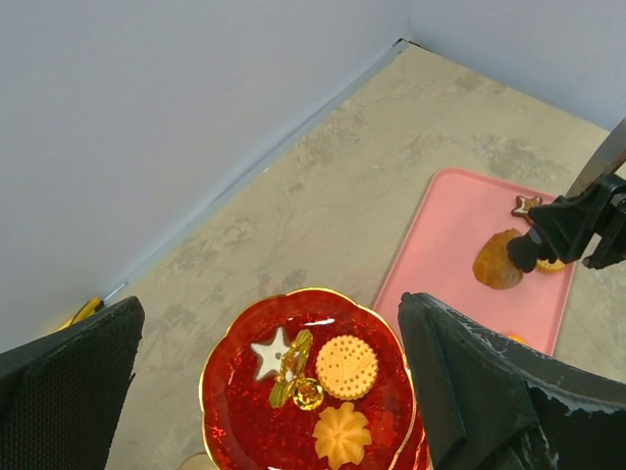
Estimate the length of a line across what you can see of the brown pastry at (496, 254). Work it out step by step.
Physical span ~ 7.9 cm
Edges: (496, 233), (498, 288)
Span in pixels = sqrt((498 - 496)**2 + (288 - 233)**2) = 55 px
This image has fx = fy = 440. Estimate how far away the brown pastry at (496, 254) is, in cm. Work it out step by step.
Depth = focal length * physical span / span in pixels = 440 * 7.9 / 55 = 63.2 cm
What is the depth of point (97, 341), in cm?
11.5
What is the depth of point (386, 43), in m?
0.874
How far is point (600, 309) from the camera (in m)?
0.559
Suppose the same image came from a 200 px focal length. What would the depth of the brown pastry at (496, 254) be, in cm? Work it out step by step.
Depth = focal length * physical span / span in pixels = 200 * 7.9 / 55 = 28.7 cm
